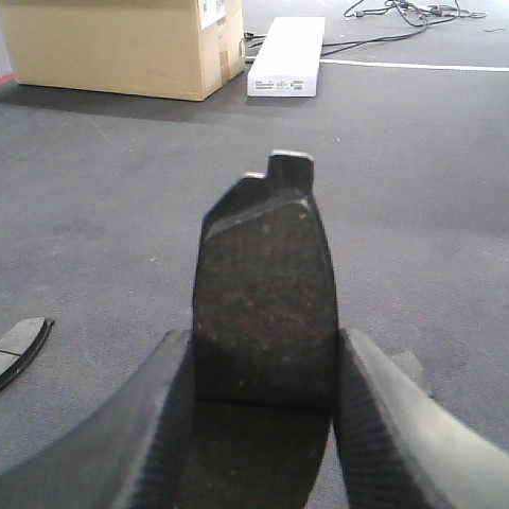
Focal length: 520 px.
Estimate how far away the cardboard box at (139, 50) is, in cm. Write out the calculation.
True span ≈ 50.7 cm
Edges: (9, 50), (243, 50)
Span in pixels = 243 − 9 = 234 px
Depth = focal length × true span ÷ span in pixels = 520 × 50.7 ÷ 234 = 112.7 cm
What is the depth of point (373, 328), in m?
0.493
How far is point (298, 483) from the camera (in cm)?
12.2
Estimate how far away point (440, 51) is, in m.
1.352
